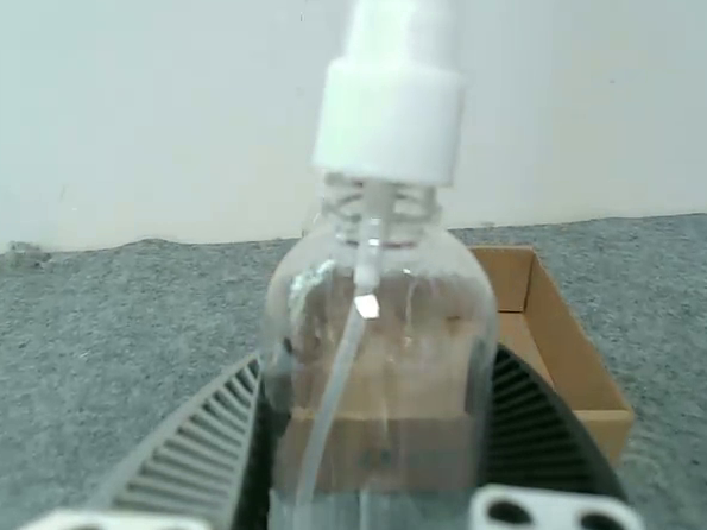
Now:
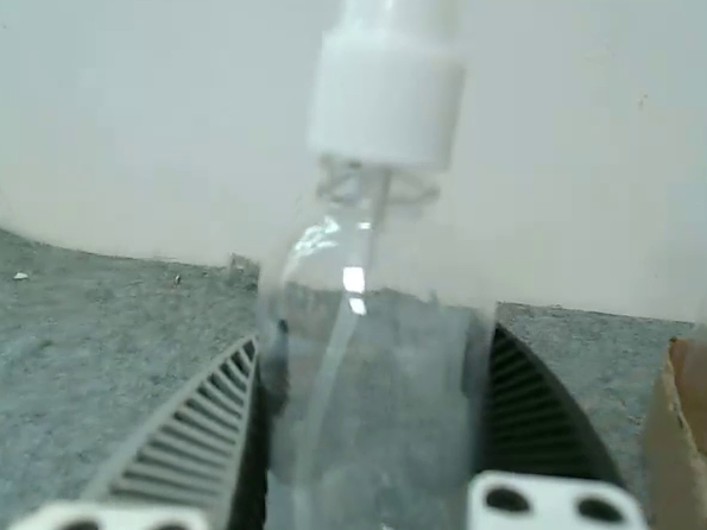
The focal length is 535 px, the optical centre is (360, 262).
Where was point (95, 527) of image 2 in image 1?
on the gripper
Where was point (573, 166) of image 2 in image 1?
[293, 87]
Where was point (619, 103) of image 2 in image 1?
[312, 34]
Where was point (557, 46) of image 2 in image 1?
out of view
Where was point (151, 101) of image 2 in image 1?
out of view
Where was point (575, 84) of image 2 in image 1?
[276, 23]
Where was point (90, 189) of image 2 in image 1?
out of view
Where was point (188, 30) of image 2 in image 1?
out of view
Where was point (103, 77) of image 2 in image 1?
out of view
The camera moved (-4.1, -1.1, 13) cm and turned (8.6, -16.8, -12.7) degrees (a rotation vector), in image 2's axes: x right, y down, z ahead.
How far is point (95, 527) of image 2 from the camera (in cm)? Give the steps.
Match in image 1: it moves with the camera, so can't triangulate
Estimated depth: about 7.2 cm
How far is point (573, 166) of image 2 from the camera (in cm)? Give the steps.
Match in image 1: (293, 87)
Lens distortion: small
Corrected for the turn = (293, 87) rotated by (-8.6, 16.8, 12.7) degrees = (480, 177)
Shift in x = 480 - 573 = -93 px
Pixels from centre = 480 - 360 = 120 px
Depth = (focal length * move right - pixels from centre * move ahead) / shift = (535 * (-4.1) - 120 * 13) / (-93) = (-2193.5 - 1560) / (-93) = -3753.5 / (-93) = 40.4 cm
